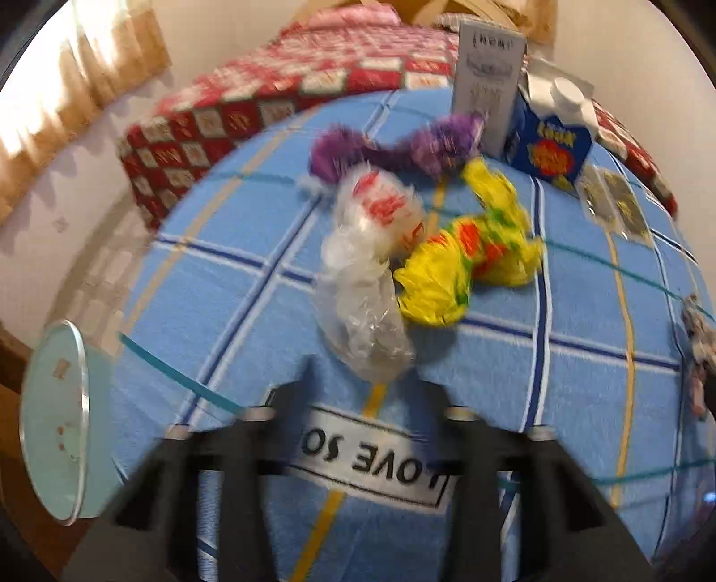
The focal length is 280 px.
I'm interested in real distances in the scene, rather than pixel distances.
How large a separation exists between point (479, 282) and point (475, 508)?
12.5 cm

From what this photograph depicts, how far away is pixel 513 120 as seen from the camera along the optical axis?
17.7cm

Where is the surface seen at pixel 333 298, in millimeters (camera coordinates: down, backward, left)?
(2, -102, 9)

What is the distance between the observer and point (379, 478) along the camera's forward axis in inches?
3.96

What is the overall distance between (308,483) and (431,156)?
19.8 centimetres

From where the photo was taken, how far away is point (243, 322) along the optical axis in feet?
0.456

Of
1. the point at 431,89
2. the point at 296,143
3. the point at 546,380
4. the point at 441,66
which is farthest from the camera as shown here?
the point at 441,66

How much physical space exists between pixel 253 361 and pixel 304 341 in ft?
0.093

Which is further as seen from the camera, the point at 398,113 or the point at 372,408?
the point at 398,113

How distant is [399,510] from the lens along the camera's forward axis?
92mm

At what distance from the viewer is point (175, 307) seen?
142 millimetres

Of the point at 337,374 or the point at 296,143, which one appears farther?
the point at 296,143

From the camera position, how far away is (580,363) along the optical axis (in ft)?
0.381

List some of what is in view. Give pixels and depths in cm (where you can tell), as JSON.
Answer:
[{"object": "crumpled clear plastic bag", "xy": [358, 314]}, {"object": "purple wrapper", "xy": [394, 148], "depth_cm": 16.6}, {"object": "pale green round bin lid", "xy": [54, 421]}, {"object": "blue checked tablecloth", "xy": [215, 291], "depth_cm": 14.8}, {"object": "yellow wrapper", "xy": [470, 260], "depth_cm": 12.6}]

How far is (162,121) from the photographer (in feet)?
1.612

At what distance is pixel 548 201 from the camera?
0.594ft

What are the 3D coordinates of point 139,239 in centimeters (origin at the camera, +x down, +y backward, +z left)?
(-28.7, -109.5, 114.6)

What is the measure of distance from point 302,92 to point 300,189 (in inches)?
15.13
